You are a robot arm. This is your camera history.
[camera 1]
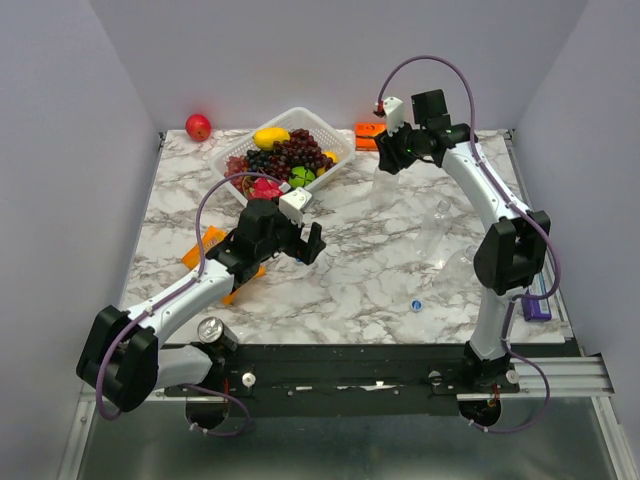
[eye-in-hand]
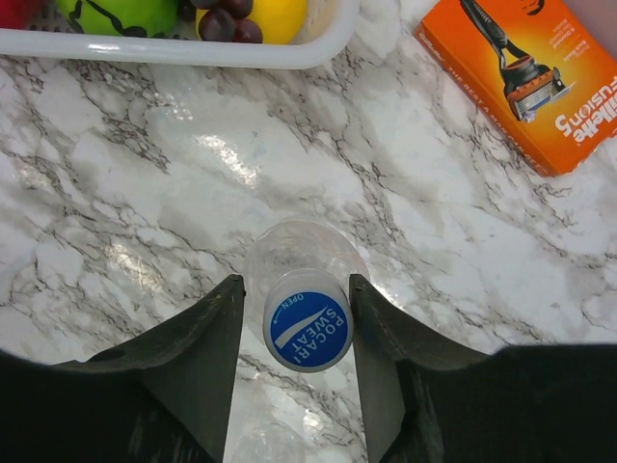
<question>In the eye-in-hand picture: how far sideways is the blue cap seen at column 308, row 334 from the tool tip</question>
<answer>0.5 centimetres to the right</answer>
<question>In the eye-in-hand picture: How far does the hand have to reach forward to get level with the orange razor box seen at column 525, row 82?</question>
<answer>21.6 centimetres</answer>
